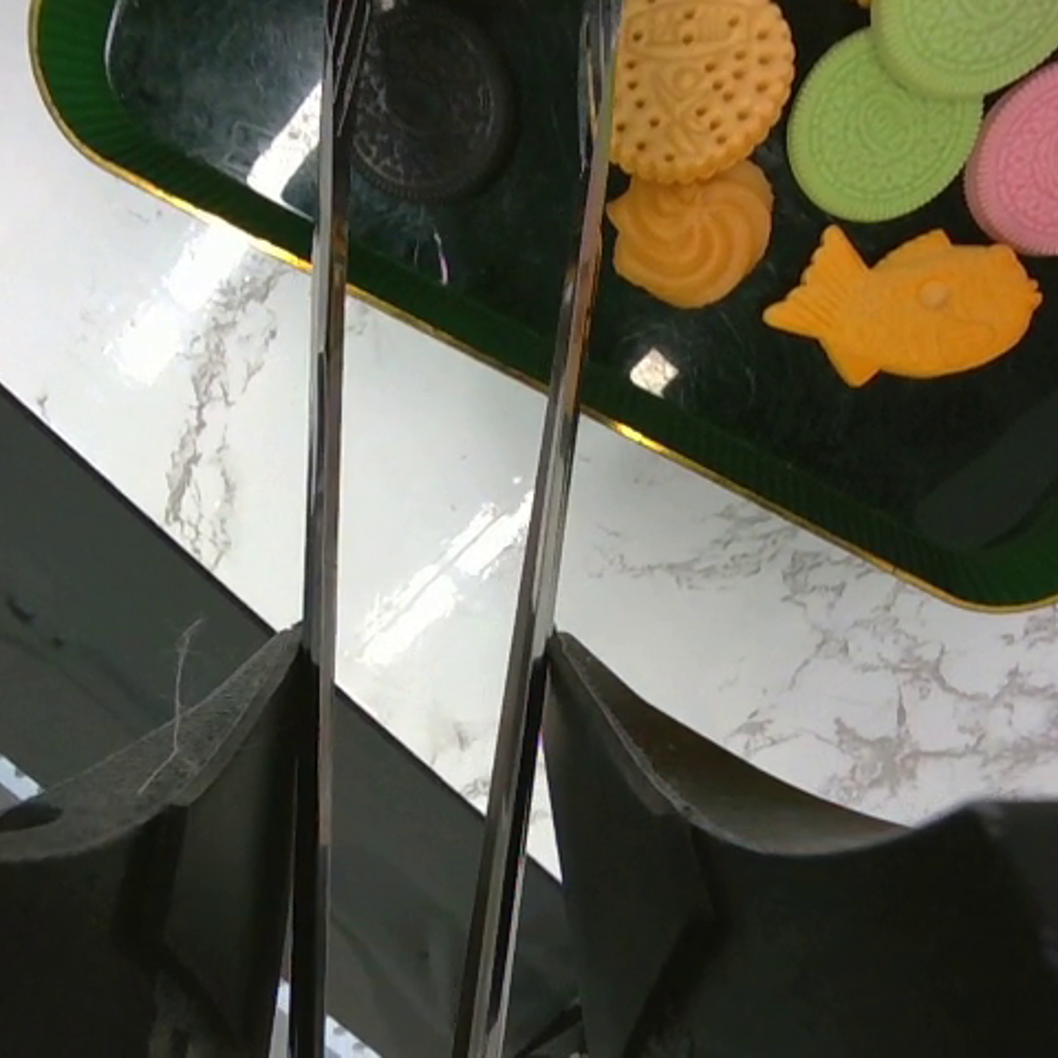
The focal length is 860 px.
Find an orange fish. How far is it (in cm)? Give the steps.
Position in the image: (940, 307)
Edges: (777, 303), (1032, 314)
Size in pixels = √((1032 - 777)² + (314 - 303)²) = 255 px
Real size ≈ 6.0 cm
Distance from the camera = focal length · real size / size in pixels = 860 · 6.0 / 255 = 20.2 cm
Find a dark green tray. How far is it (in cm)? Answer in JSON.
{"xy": [990, 483], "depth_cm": 24.2}
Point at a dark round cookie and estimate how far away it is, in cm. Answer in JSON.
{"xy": [435, 109], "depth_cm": 21.6}
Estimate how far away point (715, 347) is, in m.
0.238
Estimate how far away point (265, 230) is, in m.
0.229
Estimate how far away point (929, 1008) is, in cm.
3.8
